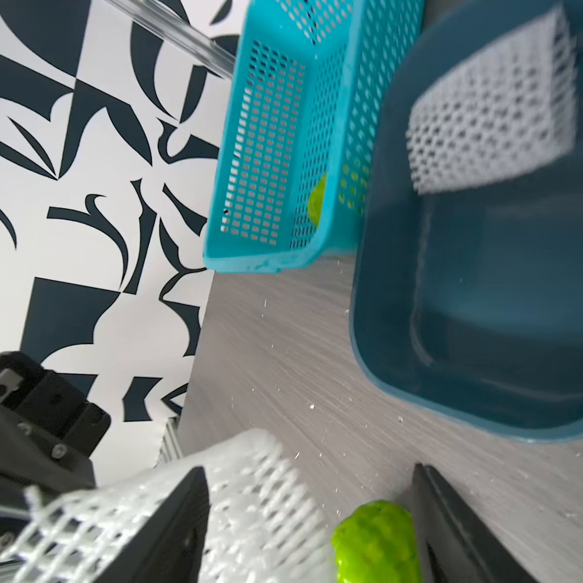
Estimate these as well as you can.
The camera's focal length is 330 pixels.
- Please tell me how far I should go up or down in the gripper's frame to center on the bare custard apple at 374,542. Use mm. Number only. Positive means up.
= -141
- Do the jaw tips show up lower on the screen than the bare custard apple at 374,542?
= no
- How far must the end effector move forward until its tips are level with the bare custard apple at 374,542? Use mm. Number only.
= 60
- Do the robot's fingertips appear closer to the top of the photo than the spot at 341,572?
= yes
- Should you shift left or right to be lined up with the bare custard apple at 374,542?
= right
